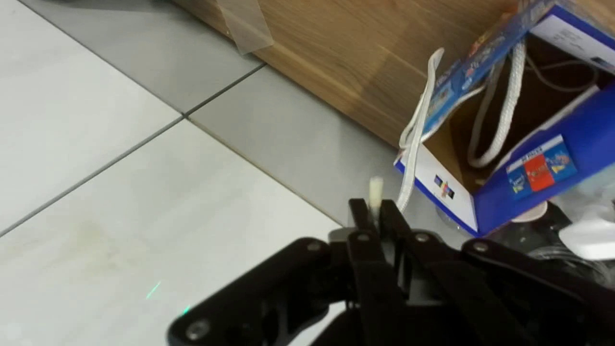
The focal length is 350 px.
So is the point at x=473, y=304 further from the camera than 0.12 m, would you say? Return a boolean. false
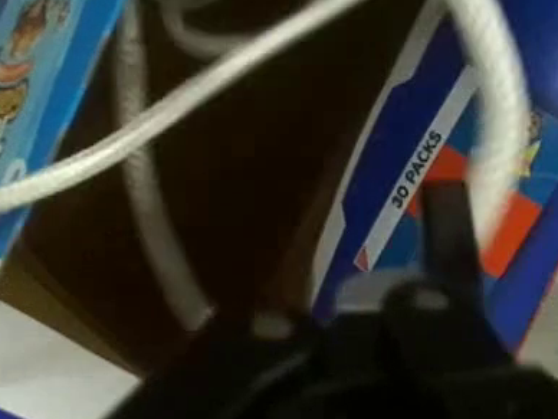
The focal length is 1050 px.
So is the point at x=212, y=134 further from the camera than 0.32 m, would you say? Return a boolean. true
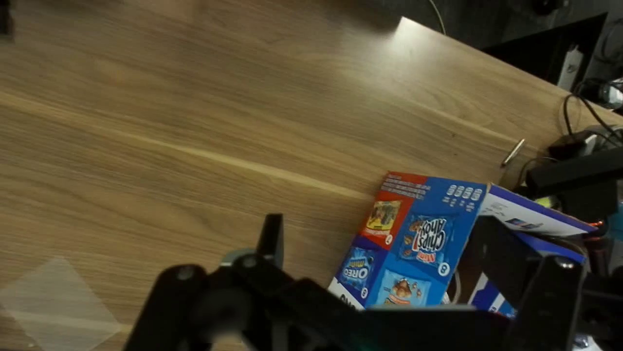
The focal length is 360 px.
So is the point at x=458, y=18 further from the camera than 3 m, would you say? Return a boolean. false
